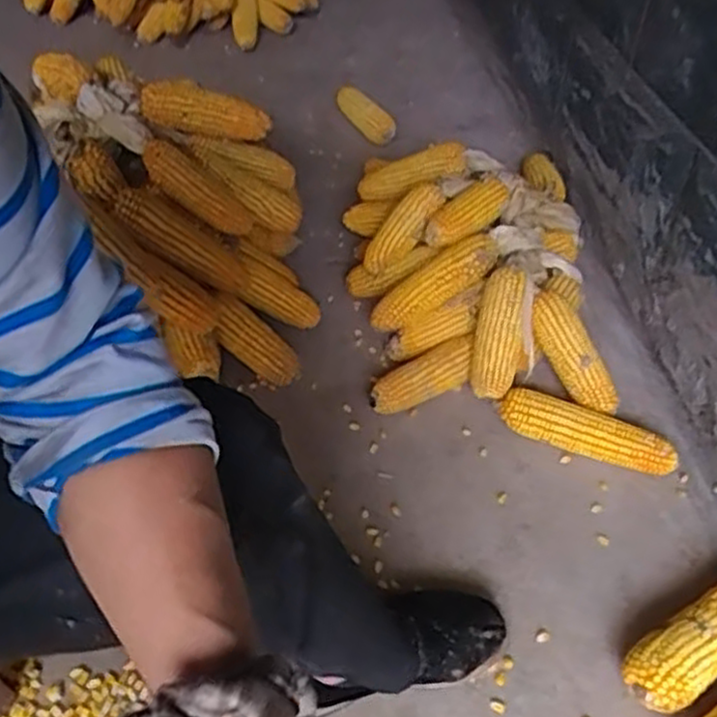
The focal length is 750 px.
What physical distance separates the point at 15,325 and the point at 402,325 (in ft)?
2.473

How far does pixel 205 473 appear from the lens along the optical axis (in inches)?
12.41

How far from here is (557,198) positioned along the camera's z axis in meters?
1.151

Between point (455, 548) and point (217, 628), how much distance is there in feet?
1.966

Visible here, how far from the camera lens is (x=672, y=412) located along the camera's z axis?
38.22 inches

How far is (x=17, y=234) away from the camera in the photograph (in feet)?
0.841

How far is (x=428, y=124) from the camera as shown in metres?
1.465

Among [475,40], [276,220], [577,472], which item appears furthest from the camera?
[475,40]

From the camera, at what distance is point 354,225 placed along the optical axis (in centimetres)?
116.3

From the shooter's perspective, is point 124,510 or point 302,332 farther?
point 302,332

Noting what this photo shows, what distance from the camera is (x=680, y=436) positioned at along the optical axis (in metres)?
0.929

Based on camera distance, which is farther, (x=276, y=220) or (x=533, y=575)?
(x=276, y=220)

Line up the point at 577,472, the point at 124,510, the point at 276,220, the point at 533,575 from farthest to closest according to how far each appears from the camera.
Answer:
the point at 276,220, the point at 577,472, the point at 533,575, the point at 124,510

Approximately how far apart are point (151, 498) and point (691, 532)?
0.721 metres

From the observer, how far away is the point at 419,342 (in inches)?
39.50

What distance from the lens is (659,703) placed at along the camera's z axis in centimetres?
67.6

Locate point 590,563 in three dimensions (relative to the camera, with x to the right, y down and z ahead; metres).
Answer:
(0.251, 0.222, 0.810)

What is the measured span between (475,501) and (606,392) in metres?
0.220

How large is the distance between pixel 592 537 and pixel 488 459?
153 millimetres

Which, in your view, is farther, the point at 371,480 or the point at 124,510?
the point at 371,480

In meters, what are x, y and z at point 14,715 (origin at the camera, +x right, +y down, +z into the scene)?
(-0.325, 0.337, 0.708)

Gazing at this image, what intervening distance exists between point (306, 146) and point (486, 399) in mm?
713

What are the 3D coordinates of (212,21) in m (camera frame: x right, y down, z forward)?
(-0.340, -0.783, 1.742)
